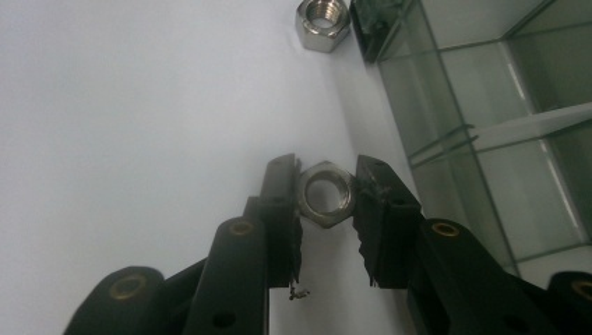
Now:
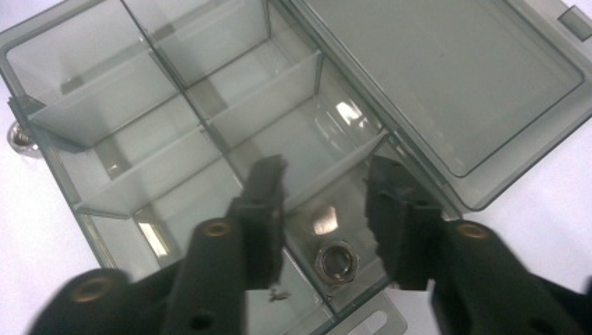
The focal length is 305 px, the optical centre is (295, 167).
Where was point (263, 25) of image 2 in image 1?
out of view
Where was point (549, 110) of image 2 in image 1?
out of view
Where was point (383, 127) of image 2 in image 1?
moved
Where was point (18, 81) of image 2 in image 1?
out of view
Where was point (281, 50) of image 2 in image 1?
out of view
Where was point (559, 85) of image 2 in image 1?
out of view
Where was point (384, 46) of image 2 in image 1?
out of view
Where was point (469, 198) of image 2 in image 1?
out of view
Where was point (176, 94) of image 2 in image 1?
[494, 40]
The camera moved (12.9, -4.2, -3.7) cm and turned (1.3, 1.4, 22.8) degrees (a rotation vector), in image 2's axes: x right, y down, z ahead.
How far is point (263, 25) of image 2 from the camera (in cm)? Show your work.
Match in image 1: out of view, so can't triangulate
Estimated depth ~ 17.5 cm
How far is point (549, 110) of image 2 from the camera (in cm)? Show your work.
Match in image 1: out of view, so can't triangulate
Estimated depth ~ 17.5 cm
